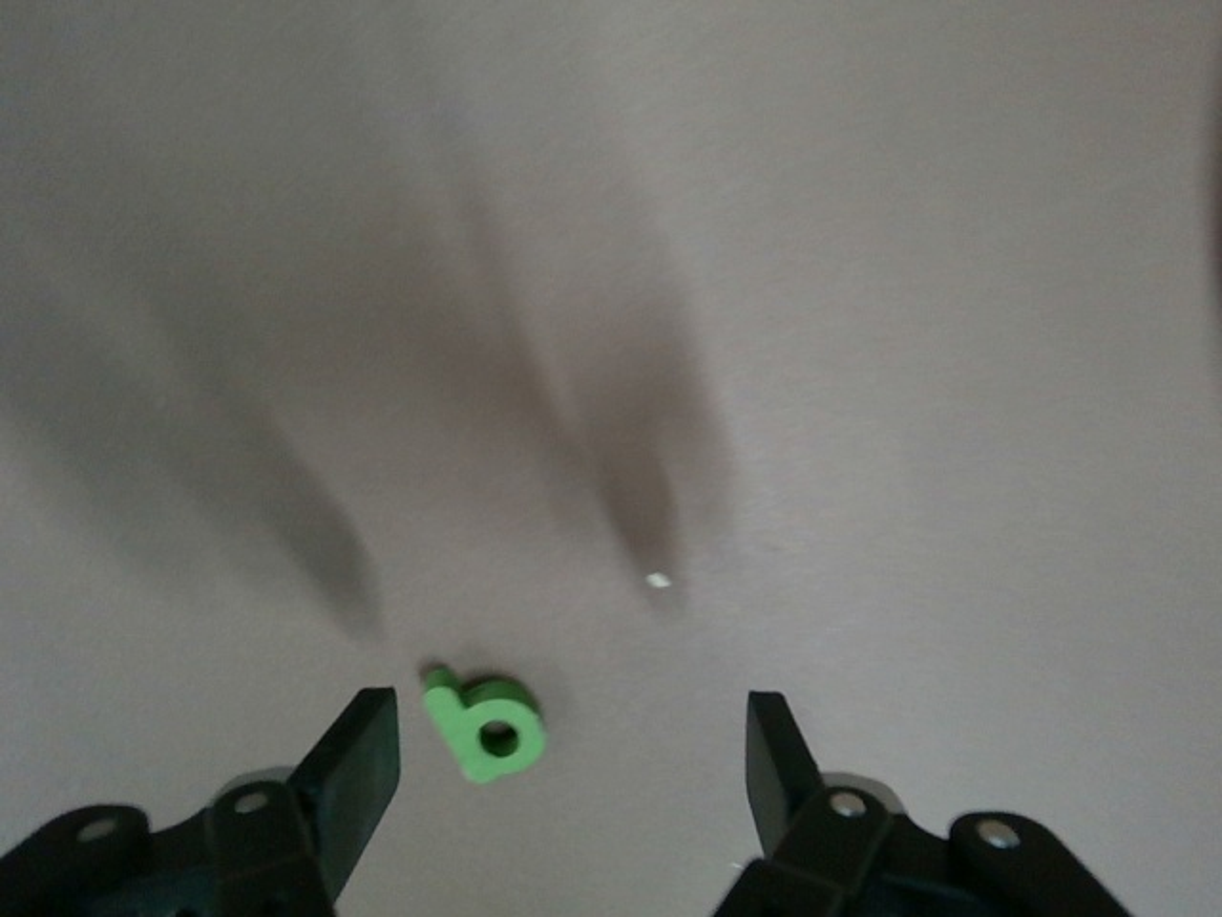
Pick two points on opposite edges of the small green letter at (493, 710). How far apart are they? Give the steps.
True size ≈ 2.3 cm
Opposite edges: (445, 739), (526, 692)
Size in the image = √((526 − 445)² + (739 − 692)²) = 94 px
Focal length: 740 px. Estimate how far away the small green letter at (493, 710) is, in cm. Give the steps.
Depth = focal length × true size ÷ size in the image = 740 × 2.3 ÷ 94 = 18.1 cm
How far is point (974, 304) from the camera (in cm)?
17.0
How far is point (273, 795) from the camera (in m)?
0.11
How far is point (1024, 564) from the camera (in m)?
0.20
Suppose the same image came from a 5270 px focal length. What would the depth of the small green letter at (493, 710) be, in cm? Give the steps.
Depth = focal length × true size ÷ size in the image = 5270 × 2.3 ÷ 94 = 128.9 cm
